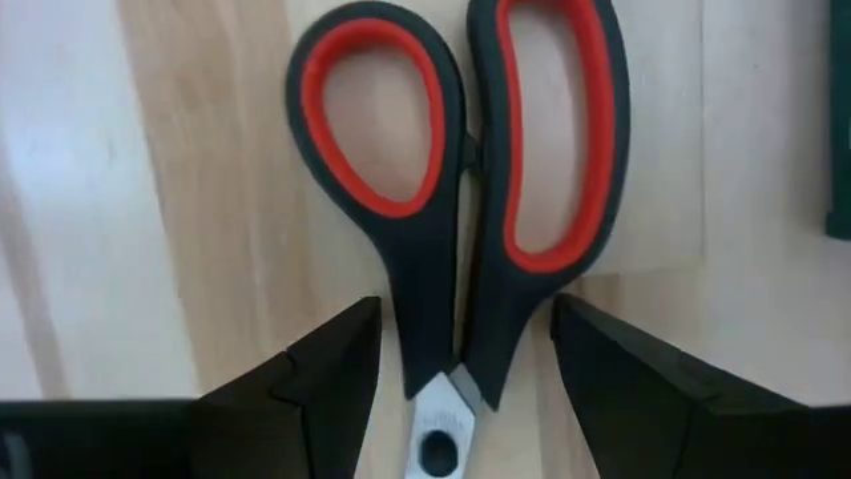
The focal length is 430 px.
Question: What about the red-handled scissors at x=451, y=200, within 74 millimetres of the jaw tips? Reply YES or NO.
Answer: YES

